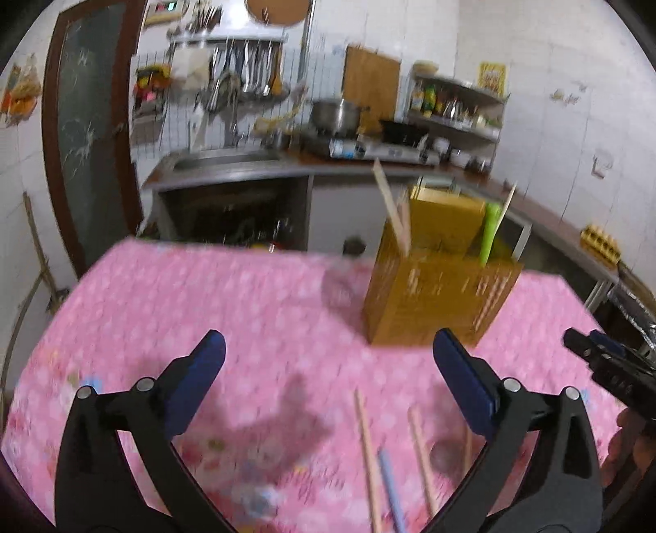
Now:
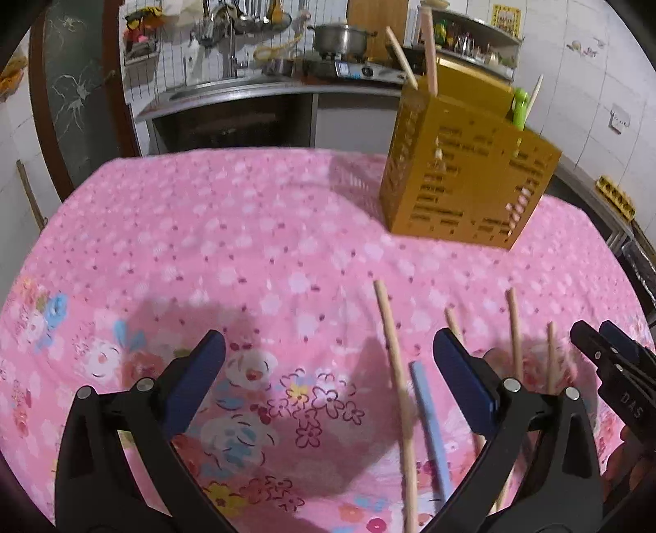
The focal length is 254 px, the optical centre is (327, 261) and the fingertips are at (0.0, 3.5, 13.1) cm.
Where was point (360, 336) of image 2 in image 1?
[342, 431]
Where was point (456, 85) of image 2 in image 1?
[431, 216]
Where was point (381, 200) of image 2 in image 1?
[364, 315]
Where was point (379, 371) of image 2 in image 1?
[355, 455]
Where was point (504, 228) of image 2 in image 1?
[469, 331]
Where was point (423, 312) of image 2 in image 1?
[390, 414]
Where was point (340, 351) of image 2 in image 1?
[328, 441]
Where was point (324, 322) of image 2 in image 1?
[317, 422]
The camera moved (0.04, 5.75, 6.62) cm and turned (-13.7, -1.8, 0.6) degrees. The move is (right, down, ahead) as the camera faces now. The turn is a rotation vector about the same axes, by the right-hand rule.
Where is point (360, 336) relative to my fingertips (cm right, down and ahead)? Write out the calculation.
Match in image 1: (342, 431)
Lens distortion: too large to triangulate
Depth ~ 15.7 cm
Right of the camera ~ 2.1 cm
Down from the camera ~ 4.8 cm
Offset = (right, down, depth) - fingertips = (2.1, 4.8, 15.7) - (0.0, 3.5, 13.1) = (2.1, 1.3, 2.6) cm
Between the fingers? no
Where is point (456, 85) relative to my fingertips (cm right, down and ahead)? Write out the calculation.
Match in image 1: (431, 216)
Lens distortion: too large to triangulate
Depth ~ 17.9 cm
Right of the camera ~ 12.5 cm
Down from the camera ~ -17.1 cm
Offset = (right, down, depth) - fingertips = (12.5, -17.1, 17.9) - (0.0, 3.5, 13.1) = (12.5, -20.6, 4.8) cm
Between the fingers? no
